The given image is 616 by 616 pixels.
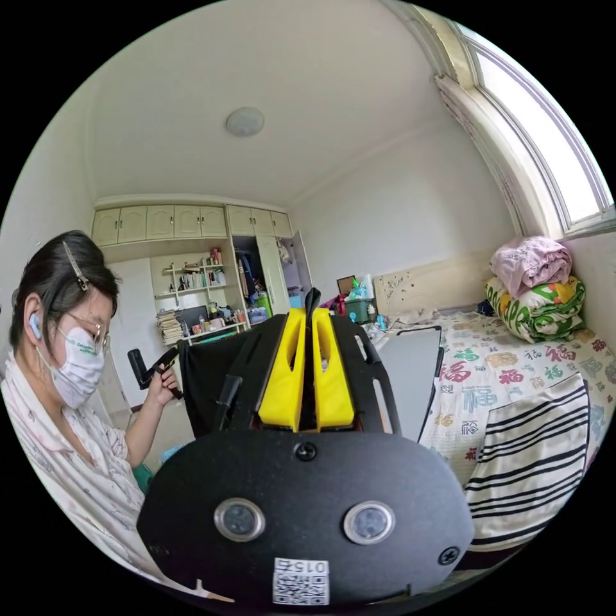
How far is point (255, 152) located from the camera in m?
2.180

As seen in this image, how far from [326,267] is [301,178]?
6.647 feet

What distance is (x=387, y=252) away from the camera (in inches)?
116.25

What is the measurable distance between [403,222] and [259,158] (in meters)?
2.697

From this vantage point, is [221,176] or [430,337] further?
[221,176]

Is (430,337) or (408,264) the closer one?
(430,337)

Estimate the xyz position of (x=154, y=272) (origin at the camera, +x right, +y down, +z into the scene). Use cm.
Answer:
(-307.1, -83.3, 287.1)

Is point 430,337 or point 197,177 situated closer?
point 430,337

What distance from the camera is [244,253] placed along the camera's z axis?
369.6cm

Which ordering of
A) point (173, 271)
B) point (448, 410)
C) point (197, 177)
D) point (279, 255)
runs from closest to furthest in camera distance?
1. point (448, 410)
2. point (197, 177)
3. point (173, 271)
4. point (279, 255)

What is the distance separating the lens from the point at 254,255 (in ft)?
12.740

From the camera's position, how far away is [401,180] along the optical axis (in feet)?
7.961

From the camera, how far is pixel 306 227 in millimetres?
4082

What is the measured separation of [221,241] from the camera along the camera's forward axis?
11.157 feet

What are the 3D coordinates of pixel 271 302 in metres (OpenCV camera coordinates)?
(-0.749, -0.235, 3.797)

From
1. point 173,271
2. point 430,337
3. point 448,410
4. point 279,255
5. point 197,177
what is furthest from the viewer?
point 279,255

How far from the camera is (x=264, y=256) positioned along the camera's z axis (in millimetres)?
3808

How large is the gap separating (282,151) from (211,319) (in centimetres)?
337.5

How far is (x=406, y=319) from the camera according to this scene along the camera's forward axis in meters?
2.477

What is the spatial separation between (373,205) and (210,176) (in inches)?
117.88

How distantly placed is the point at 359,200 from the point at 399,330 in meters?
2.574

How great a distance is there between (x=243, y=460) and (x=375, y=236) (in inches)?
140.69

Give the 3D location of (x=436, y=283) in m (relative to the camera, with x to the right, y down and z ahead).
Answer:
(2.107, -0.489, 2.473)
